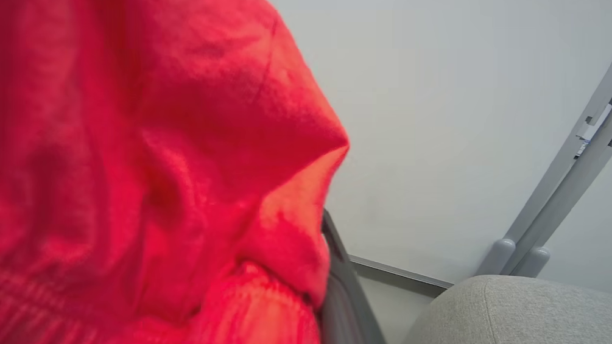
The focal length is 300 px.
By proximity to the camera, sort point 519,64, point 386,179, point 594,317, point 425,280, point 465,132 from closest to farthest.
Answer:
1. point 594,317
2. point 519,64
3. point 465,132
4. point 386,179
5. point 425,280

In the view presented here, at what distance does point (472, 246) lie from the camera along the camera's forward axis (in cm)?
62.6

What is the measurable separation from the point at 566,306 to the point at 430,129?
32.9 centimetres

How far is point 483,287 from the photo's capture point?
14.10 inches

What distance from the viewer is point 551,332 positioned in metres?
0.280

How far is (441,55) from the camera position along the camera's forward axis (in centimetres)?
49.6

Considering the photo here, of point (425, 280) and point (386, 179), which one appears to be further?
point (425, 280)

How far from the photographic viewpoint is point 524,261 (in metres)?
0.599

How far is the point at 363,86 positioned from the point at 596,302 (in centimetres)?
43.5

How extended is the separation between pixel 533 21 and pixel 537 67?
0.069 m

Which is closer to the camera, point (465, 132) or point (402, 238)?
point (465, 132)

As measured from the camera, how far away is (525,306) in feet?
1.033

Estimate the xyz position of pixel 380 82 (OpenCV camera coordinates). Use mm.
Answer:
(130, -156, 535)

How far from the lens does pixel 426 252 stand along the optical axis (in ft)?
2.161

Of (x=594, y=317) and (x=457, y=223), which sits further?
(x=457, y=223)

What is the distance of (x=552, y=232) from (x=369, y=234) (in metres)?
0.350

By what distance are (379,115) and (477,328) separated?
1.218 ft

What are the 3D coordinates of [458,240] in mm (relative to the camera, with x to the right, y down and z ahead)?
(322, 145, 627)

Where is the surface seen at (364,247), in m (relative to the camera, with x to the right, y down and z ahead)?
(0.137, 0.178, 0.692)

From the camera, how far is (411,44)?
500mm

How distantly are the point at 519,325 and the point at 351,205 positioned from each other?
387 mm

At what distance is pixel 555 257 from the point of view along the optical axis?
58.9 cm

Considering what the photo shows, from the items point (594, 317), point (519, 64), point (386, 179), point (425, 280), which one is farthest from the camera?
point (425, 280)
